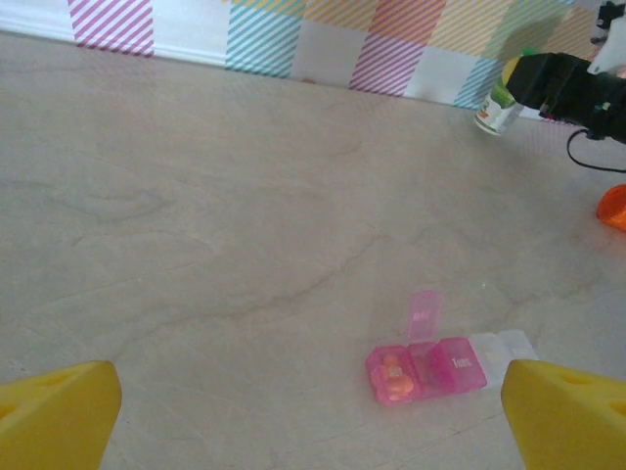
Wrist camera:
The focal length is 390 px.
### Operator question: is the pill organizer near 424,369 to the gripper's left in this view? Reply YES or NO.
NO

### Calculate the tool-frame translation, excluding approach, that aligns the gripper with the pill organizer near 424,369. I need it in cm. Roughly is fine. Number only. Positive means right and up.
[9, -14]

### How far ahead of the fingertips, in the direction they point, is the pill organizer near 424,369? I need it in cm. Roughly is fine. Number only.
14

